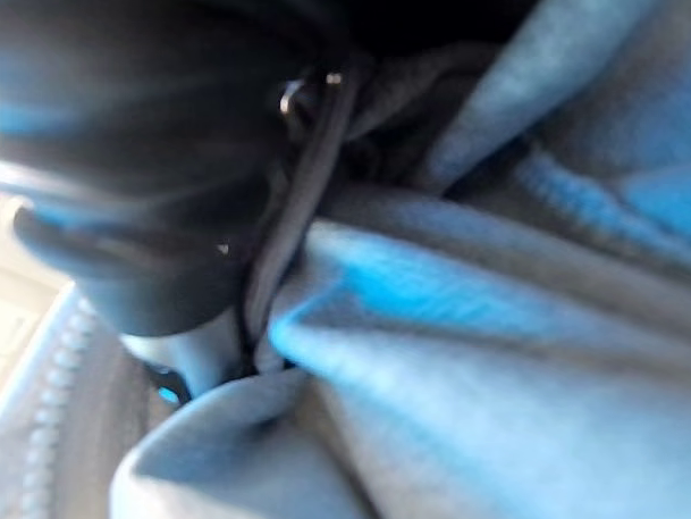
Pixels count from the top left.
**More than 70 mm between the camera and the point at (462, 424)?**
No.

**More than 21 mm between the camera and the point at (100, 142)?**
Yes.

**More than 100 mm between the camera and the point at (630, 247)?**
No.

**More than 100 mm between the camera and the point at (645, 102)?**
No.

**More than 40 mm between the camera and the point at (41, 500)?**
Yes.

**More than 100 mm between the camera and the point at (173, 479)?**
No.

